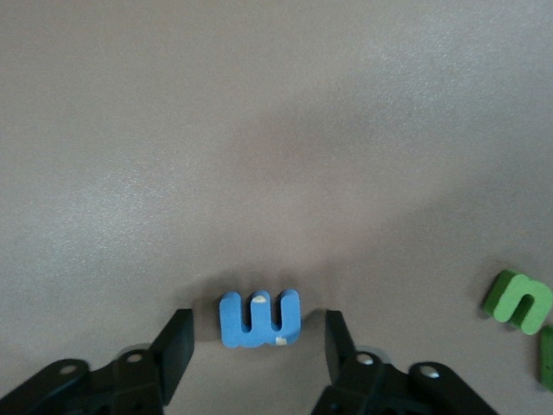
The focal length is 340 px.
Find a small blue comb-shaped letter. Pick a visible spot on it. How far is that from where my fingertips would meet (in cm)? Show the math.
Where the fingertips would meet: at (258, 337), depth ≈ 16.4 cm
Small blue comb-shaped letter: at (263, 330), depth ≈ 15.1 cm
Ahead = object depth − fingertip depth = 15.1 − 16.4 = -1.3 cm
Right of the fingertips ≈ 0.3 cm
Down from the fingertips ≈ -0.8 cm
Straight-line distance = √(ahead² + right² + down²) = √((-1.3)² + 0.3² + (-0.8)²) = 1.6 cm
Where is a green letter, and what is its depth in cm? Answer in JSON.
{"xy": [519, 300], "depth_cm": 14.9}
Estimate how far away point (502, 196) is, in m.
0.151
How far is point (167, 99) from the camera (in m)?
0.147
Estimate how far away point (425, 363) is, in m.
0.107
